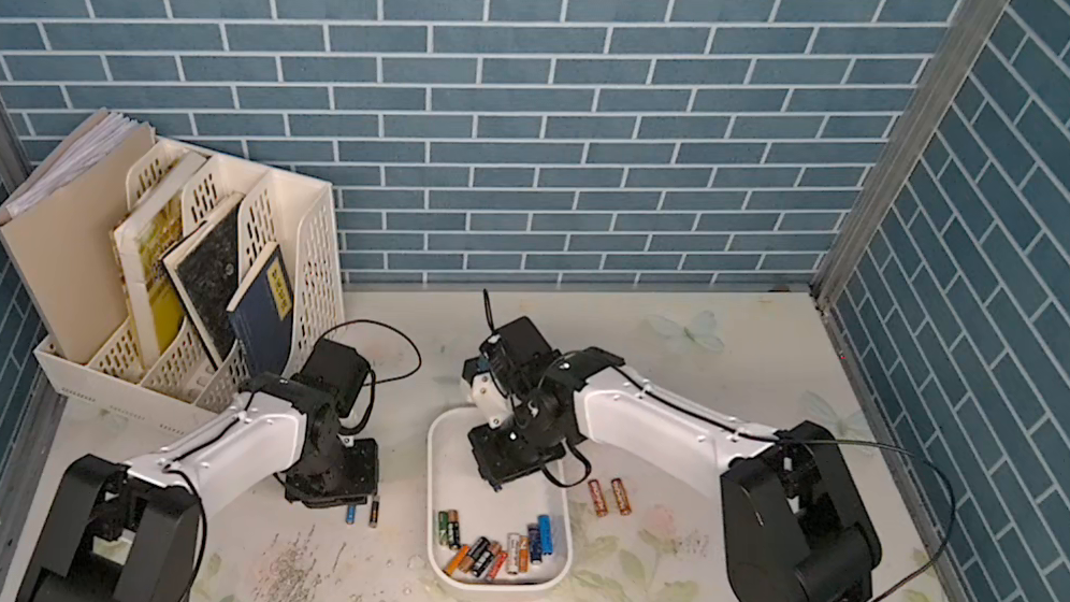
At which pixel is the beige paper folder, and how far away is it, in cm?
(58, 221), 90.6 cm
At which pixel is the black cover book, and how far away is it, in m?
(203, 269), 0.993 m
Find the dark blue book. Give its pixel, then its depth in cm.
(265, 309), 104.2 cm
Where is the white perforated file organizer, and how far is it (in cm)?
(228, 262), 101.9 cm
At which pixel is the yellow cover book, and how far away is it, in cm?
(154, 303), 99.6 cm
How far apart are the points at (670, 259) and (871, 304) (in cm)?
29.6
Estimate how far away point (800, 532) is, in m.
0.546
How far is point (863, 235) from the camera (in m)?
1.183
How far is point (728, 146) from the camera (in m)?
1.079
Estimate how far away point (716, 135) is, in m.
1.065
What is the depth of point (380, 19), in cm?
94.0
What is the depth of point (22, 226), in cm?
88.8
